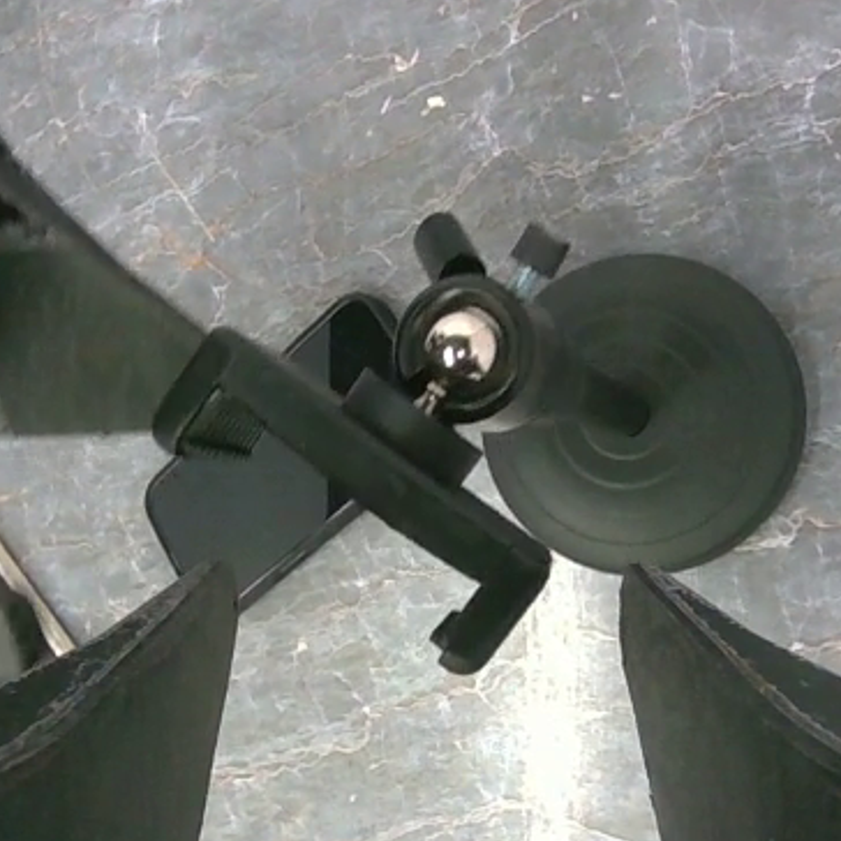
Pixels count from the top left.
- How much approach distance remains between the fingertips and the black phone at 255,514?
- 153 mm
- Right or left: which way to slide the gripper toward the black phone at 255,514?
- left
